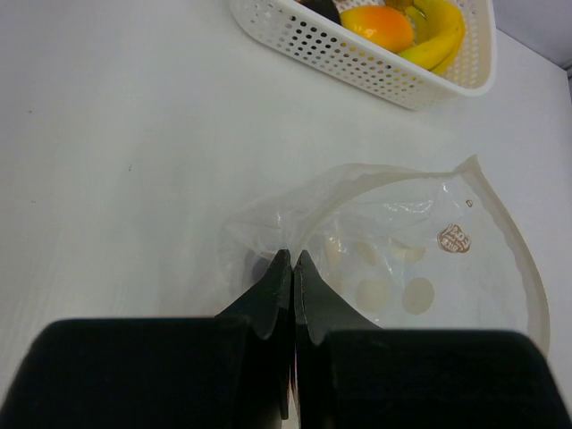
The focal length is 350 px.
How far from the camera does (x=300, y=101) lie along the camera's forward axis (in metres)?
0.395

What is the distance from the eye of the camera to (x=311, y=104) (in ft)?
1.313

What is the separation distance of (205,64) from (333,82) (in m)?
0.156

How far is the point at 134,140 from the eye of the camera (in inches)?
12.08

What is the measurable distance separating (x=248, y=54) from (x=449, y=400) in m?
0.403

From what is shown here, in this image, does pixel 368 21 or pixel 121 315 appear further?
pixel 368 21

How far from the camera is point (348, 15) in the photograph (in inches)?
15.56

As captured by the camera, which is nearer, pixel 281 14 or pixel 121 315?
pixel 121 315

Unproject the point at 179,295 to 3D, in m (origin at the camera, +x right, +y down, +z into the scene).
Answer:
(-0.094, 0.068, 0.295)

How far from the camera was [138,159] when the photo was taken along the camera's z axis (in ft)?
1.000

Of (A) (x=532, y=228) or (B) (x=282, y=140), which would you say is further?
(A) (x=532, y=228)

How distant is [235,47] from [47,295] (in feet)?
0.961

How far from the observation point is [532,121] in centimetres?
60.8

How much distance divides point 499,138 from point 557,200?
0.159 m

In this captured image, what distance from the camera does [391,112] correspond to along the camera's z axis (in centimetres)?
45.5

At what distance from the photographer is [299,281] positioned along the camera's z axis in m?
0.107

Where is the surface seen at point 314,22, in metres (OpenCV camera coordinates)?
(0.022, -0.178, 0.321)
